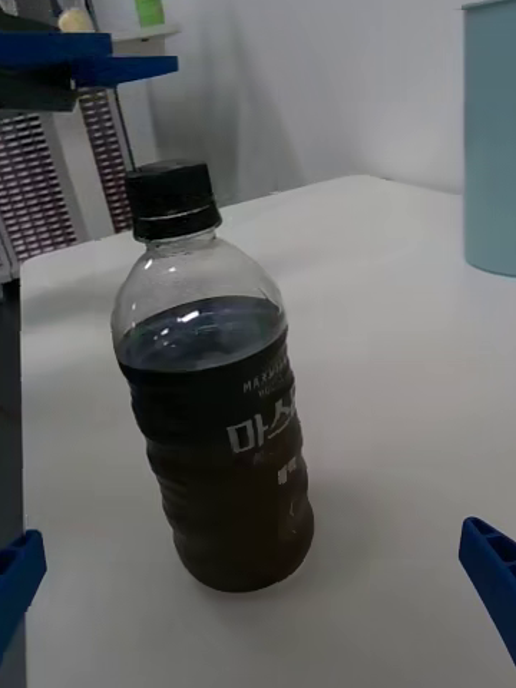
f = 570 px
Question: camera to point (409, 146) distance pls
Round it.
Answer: 0.89 meters

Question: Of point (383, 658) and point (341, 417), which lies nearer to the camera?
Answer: point (383, 658)

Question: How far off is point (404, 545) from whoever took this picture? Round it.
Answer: 0.26 meters

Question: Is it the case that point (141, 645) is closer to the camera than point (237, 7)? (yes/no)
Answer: yes

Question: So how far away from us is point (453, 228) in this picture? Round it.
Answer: 0.67 meters

